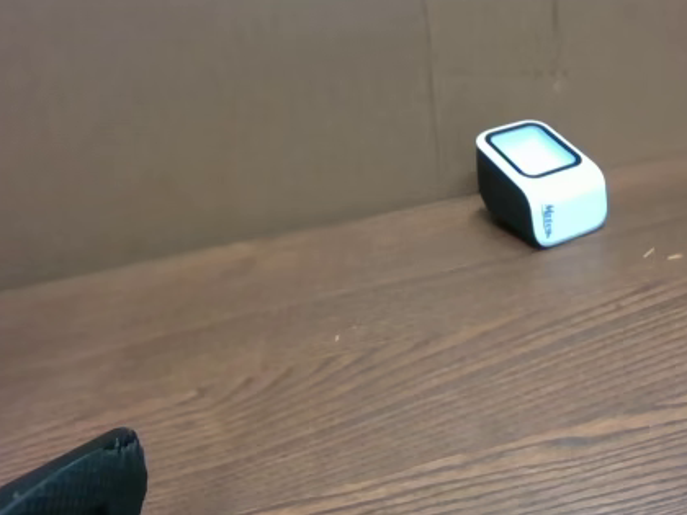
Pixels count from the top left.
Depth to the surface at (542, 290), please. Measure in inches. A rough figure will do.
Approx. 17 inches
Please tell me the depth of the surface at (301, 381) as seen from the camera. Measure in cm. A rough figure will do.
Approx. 39 centimeters
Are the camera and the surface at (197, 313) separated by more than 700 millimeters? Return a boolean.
False
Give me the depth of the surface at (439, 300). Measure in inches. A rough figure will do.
Approx. 18 inches
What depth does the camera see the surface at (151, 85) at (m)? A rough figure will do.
Approx. 0.56 meters
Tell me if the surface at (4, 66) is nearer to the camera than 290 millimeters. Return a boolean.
False
